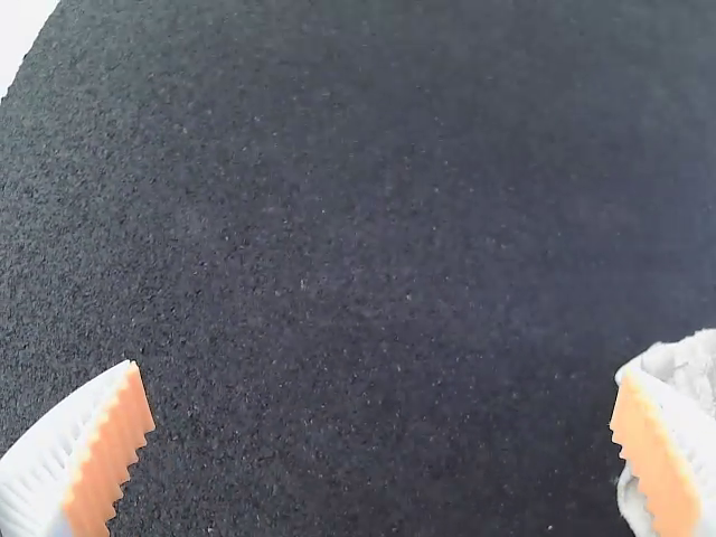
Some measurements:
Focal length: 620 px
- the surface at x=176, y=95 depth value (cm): 27.4
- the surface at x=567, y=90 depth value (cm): 34.3
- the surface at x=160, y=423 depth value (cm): 19.4
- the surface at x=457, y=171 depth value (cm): 28.3
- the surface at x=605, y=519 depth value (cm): 20.6
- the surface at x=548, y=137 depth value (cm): 31.3
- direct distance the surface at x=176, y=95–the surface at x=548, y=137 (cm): 19.4
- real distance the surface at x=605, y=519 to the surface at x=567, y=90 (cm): 24.9
